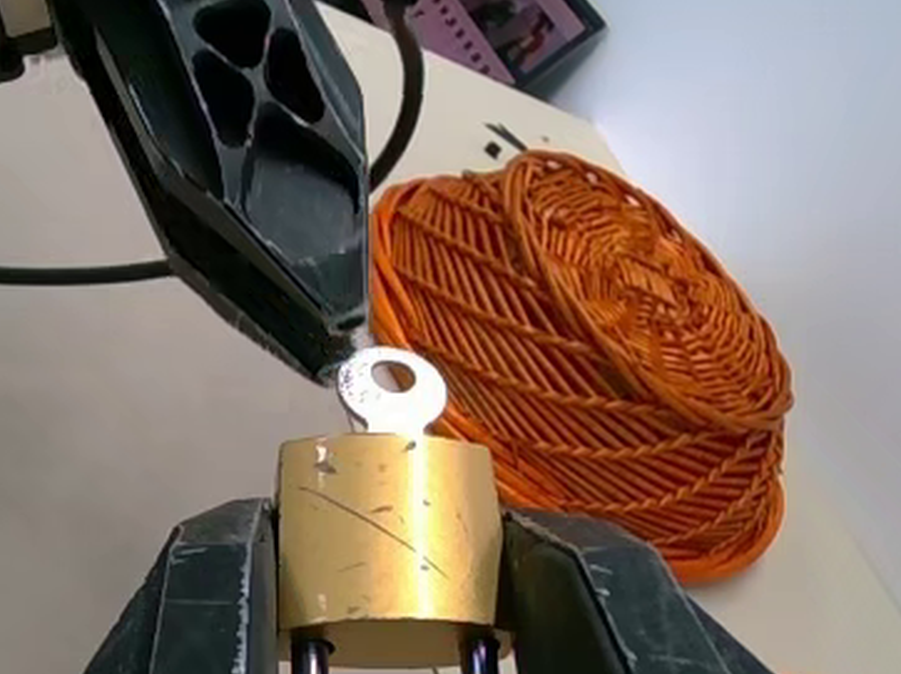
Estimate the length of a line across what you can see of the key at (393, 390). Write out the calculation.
Actual span ≈ 1.3 cm
Edges: (336, 384), (447, 397)
Apparent span = sqrt((447 - 336)^2 + (397 - 384)^2) = 112 px
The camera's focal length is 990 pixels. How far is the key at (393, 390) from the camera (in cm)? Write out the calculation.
Depth = focal length * actual span / apparent span = 990 * 1.3 / 112 = 11.5 cm
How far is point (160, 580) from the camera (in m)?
0.085
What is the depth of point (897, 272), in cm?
64.6
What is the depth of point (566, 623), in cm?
8.3
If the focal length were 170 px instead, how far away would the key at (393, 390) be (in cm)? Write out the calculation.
Depth = focal length * actual span / apparent span = 170 * 1.3 / 112 = 2.0 cm
